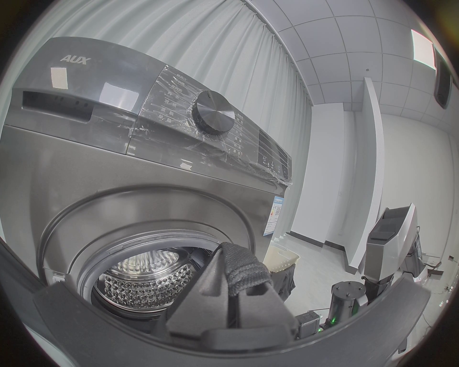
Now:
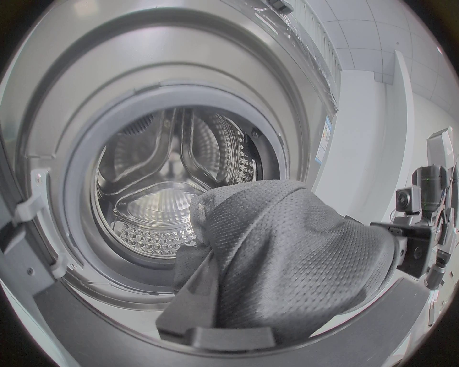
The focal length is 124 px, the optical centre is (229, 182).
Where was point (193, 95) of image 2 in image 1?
[144, 248]
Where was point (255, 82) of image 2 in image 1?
[191, 217]
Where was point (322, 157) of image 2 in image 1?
[273, 227]
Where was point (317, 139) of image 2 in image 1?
[263, 221]
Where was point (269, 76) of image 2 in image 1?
[203, 207]
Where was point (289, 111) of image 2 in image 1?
[226, 221]
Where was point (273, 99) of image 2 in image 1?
[209, 221]
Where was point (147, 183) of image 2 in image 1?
hidden
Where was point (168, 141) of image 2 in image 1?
hidden
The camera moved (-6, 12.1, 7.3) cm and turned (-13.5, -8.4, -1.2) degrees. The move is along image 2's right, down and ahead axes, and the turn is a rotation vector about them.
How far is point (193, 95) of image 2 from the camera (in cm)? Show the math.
Same point in image 1: (144, 248)
Lens distortion: too large to triangulate
Estimated depth ≈ 8.7 cm
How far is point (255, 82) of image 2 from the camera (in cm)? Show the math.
Same point in image 1: (191, 217)
Lens distortion: too large to triangulate
Estimated depth ≈ 11.5 cm
